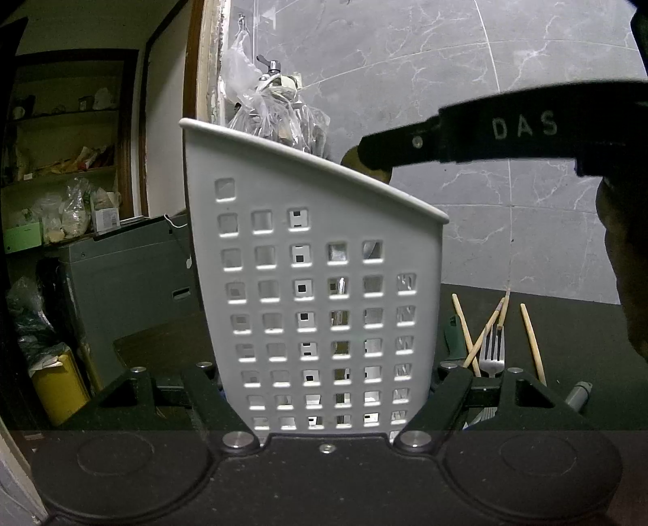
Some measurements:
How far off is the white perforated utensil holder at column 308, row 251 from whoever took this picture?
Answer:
3.3 inches.
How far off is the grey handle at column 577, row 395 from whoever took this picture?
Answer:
6.3 inches.
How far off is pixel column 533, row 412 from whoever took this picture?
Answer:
2.5 inches.
